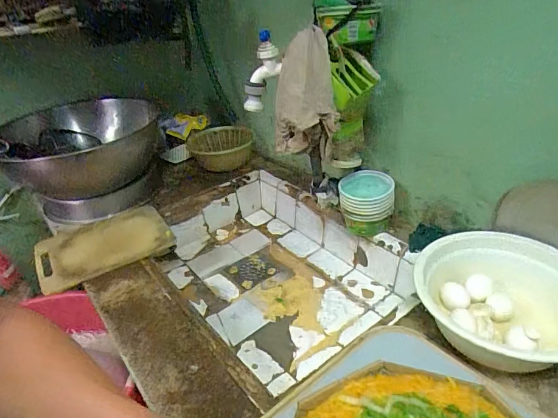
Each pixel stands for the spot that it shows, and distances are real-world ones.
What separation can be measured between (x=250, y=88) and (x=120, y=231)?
468mm

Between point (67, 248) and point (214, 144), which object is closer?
point (67, 248)

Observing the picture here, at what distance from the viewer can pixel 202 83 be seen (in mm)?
1113

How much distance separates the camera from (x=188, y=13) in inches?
36.95

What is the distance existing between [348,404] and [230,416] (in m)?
0.167

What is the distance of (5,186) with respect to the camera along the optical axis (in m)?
1.040

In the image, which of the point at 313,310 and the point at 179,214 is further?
the point at 179,214

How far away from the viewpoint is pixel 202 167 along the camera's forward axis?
115.1cm

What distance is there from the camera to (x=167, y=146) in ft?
3.911

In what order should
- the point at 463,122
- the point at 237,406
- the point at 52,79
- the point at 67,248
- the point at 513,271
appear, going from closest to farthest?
the point at 237,406
the point at 513,271
the point at 463,122
the point at 67,248
the point at 52,79

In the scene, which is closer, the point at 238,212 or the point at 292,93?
the point at 292,93

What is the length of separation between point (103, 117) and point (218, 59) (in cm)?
34.9

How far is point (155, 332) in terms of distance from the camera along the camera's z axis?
669 mm

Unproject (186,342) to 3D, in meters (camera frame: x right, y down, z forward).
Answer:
(-0.152, 0.220, 0.644)

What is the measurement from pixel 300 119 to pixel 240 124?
52.1 centimetres

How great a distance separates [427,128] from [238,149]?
0.510 m

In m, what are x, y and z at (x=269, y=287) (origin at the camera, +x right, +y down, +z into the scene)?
(-0.022, 0.177, 0.890)

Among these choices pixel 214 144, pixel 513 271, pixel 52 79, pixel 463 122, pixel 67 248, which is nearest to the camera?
pixel 513 271

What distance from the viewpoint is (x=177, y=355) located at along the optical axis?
2.041 feet

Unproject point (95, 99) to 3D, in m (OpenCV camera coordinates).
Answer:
(-0.486, -0.290, 1.042)

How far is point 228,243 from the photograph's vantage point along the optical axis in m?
1.031

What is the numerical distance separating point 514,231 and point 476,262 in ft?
0.264

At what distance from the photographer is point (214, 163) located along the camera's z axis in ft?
3.731
